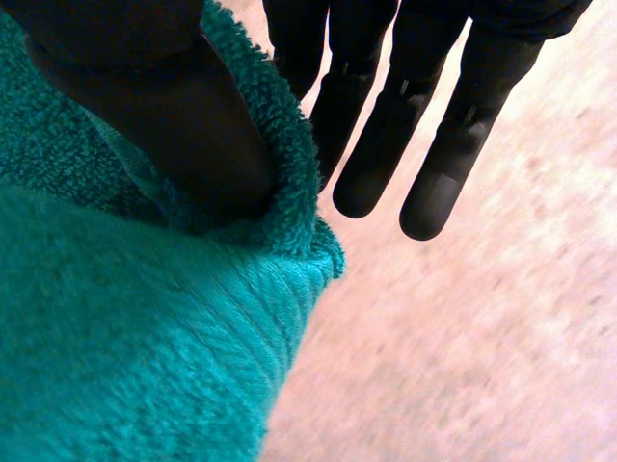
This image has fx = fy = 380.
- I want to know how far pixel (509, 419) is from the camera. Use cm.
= 59.0
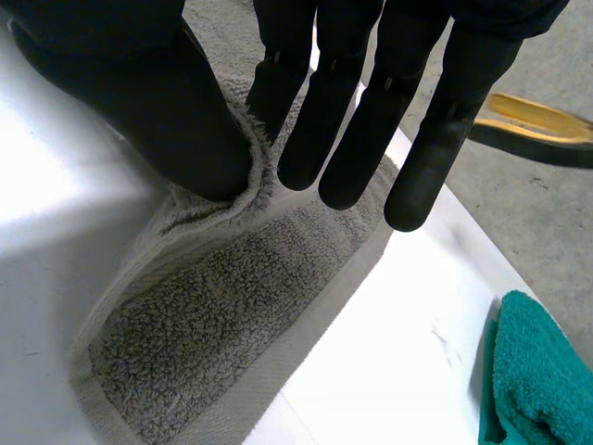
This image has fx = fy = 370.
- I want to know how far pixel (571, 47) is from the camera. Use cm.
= 49.4
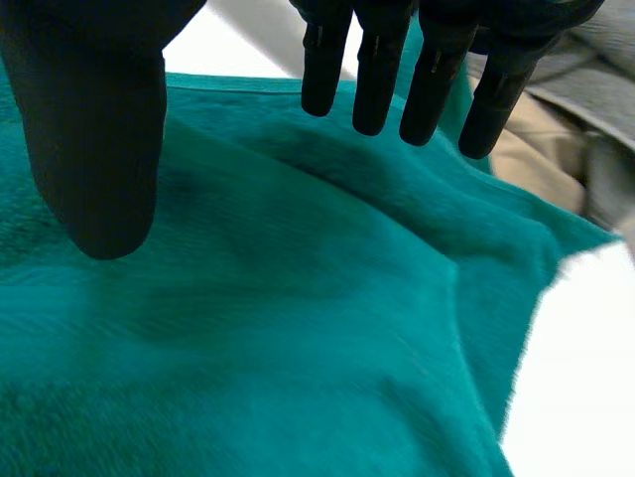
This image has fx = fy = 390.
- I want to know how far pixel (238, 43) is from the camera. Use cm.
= 29.3
